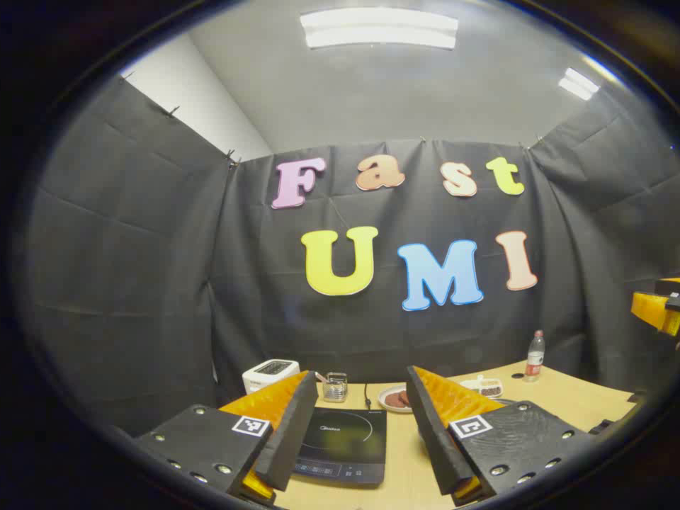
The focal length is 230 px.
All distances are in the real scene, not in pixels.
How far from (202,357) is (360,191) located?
1219 millimetres

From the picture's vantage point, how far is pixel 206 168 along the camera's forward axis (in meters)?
1.095

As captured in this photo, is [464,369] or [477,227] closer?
[464,369]

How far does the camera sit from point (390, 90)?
5.593ft

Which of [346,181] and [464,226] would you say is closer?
[464,226]

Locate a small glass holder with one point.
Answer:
[335, 387]

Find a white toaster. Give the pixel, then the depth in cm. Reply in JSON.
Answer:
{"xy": [270, 372], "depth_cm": 61.8}

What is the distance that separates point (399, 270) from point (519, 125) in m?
2.705

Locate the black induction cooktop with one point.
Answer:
[343, 443]

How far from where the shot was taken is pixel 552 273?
760mm

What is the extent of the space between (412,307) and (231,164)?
1497 millimetres

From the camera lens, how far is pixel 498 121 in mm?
1704

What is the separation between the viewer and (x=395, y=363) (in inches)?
33.94

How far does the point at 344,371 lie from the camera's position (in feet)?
2.910

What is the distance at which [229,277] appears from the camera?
1.053 metres

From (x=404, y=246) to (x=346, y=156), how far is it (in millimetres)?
692

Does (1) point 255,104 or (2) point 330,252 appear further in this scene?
(1) point 255,104

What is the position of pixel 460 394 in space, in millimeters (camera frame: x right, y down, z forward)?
(64, 88, 89)

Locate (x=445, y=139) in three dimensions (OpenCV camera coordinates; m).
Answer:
(0.646, -0.839, 1.151)

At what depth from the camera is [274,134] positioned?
7.791 feet
